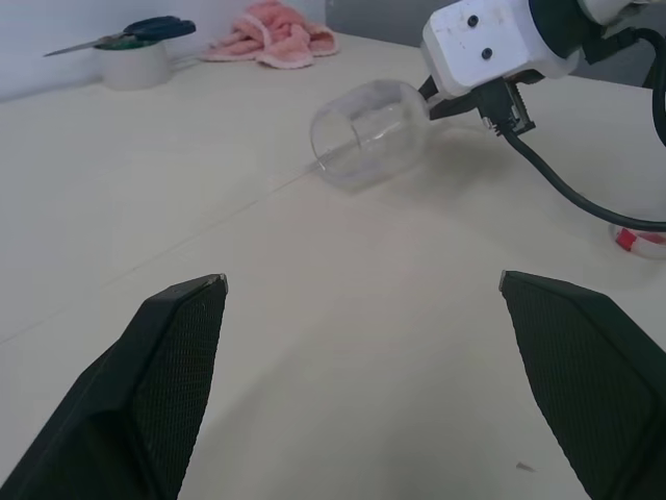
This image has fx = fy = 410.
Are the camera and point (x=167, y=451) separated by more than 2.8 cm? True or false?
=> true
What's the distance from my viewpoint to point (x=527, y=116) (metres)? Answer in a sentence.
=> The estimated depth of point (x=527, y=116) from the camera is 0.240 m.
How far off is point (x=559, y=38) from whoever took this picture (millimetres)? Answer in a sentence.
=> Point (x=559, y=38) appears at a camera distance of 213 mm.
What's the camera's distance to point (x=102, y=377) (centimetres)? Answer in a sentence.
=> Along the camera's viewing axis, point (x=102, y=377) is 6.1 cm out.
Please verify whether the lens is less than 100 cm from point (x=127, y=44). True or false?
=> true
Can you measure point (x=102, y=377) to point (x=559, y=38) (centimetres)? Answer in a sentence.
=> The Euclidean distance from point (x=102, y=377) to point (x=559, y=38) measures 25.4 cm.
